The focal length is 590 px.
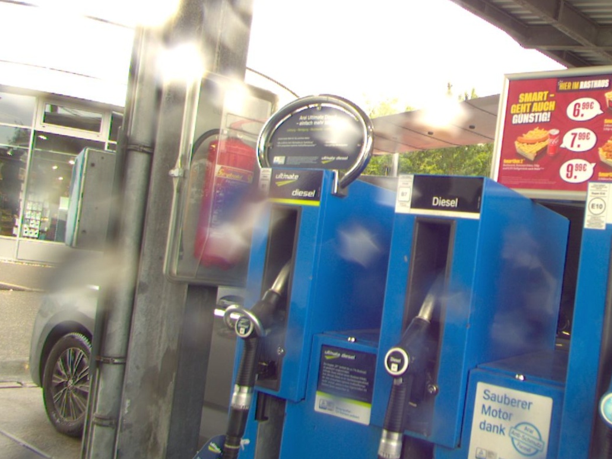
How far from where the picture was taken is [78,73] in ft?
45.9

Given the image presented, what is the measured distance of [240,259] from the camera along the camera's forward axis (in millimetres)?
1915

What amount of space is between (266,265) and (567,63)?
1129 mm

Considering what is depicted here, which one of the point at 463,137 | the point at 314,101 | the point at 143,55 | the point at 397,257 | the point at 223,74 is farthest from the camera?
the point at 463,137

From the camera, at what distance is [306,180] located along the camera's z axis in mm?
1463

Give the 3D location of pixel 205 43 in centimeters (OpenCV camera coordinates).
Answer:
(-34, -62, 213)

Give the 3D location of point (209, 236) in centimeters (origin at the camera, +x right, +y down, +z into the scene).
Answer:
(-28, 2, 181)

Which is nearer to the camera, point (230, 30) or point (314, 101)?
point (314, 101)

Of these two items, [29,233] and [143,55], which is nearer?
[143,55]

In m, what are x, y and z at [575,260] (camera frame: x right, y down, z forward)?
(0.71, 0.08, 1.45)

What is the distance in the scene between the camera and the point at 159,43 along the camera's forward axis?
2150 mm

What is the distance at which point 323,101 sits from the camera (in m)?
1.46

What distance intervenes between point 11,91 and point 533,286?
15.1 metres

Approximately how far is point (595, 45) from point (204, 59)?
1.33 metres

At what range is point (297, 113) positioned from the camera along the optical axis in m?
1.52

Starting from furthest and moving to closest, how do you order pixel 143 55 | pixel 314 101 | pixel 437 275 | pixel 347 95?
pixel 143 55
pixel 437 275
pixel 314 101
pixel 347 95

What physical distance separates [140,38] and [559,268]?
5.59 feet

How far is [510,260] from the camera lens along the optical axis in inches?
48.3

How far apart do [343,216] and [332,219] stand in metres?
0.04

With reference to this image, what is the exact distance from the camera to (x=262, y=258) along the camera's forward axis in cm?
198

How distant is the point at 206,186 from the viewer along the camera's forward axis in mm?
1839

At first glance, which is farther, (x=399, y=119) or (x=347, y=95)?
(x=399, y=119)

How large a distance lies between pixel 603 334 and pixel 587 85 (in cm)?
132
